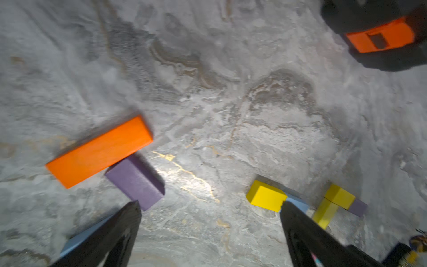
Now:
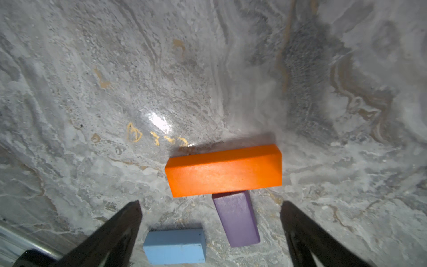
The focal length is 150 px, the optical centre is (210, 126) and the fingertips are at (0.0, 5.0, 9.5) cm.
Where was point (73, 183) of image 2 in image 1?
out of view
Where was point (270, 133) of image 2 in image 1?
[132, 106]
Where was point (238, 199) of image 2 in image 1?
[127, 166]
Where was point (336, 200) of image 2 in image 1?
[208, 139]
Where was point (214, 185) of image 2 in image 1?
[98, 162]
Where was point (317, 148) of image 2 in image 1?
[173, 107]
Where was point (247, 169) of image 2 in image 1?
[119, 138]
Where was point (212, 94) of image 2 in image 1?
[68, 91]
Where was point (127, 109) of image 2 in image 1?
out of view
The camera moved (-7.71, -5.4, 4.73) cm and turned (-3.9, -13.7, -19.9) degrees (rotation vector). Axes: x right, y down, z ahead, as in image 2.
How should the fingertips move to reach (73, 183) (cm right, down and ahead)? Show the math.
Match in image 1: out of view, so can't triangulate
Depth ≈ 15.0 cm
Right of the camera ≈ -13.8 cm
Down from the camera ≈ 5.4 cm
Offset = (right, down, depth) - fingertips = (-13.8, 5.4, 15.0) - (0.0, 5.0, 9.5) = (-13.8, 0.4, 5.5) cm
Would the fingertips close on that exact spot? no
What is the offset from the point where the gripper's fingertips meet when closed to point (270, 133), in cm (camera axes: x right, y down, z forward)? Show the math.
Match in image 1: (132, 106)
Lens distortion: small
Without the rotation = (132, 106) rotated by (3.9, 13.7, 19.9) degrees = (184, 80)
Parallax in x = 184 - 270 = -86 px
Pixels from centre = 184 - 210 = -26 px
Depth = (focal length × move right - pixels from centre × move ahead) / parallax = (150 × (-7.71) - (-26) × 4.73) / (-86) = (-1156.5 - (-122.98)) / (-86) = -1033.52 / (-86) = 12.0 cm
Right of the camera = (x - centre x) × depth / focal length = (270 - 210) × 12.0 / 150 = 4.8 cm
Down from the camera = (y - centre y) × depth / focal length = (133 - 126) × 12.0 / 150 = 0.6 cm
Offset = (right, down, depth) - fingertips = (4.8, 0.6, 12.0) - (0.0, 5.0, 9.5) = (4.8, -4.4, 2.5) cm
Would the fingertips close on that exact spot? no
